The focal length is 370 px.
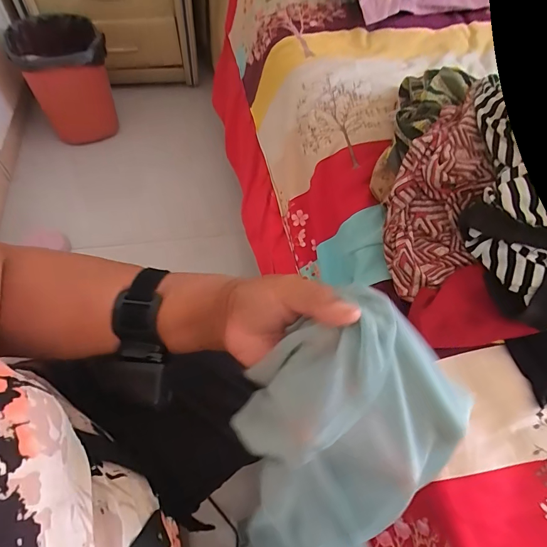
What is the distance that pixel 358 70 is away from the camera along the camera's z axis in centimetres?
64.0

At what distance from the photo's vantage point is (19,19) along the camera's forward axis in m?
1.175

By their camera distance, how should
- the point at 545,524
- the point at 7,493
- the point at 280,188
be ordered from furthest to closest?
the point at 280,188 → the point at 545,524 → the point at 7,493

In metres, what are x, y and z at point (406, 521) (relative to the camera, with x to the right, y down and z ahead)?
(0.143, 0.267, 0.394)

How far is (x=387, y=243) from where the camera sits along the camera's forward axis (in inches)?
17.71

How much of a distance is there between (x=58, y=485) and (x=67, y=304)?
0.406ft

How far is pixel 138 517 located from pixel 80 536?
0.228ft

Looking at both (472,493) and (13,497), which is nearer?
(13,497)

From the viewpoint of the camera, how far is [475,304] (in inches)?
15.30

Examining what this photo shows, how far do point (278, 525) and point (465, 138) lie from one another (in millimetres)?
434

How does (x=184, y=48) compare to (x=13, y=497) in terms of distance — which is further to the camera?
(x=184, y=48)

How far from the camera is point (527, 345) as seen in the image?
1.238 feet

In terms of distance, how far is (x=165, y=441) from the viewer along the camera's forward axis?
371 mm

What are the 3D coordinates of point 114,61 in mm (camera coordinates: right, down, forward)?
(-728, -972, 1674)

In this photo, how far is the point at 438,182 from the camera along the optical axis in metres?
0.404

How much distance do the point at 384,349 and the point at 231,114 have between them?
1030mm

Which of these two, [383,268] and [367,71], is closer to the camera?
[383,268]

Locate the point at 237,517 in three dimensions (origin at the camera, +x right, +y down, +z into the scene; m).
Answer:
(-0.062, 0.421, 0.631)

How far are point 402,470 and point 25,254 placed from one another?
0.315 m

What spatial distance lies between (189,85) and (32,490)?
1766 millimetres

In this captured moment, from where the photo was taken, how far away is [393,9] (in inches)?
28.02

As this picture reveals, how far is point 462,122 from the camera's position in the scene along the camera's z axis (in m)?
0.408

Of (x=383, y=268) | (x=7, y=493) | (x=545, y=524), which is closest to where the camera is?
(x=7, y=493)
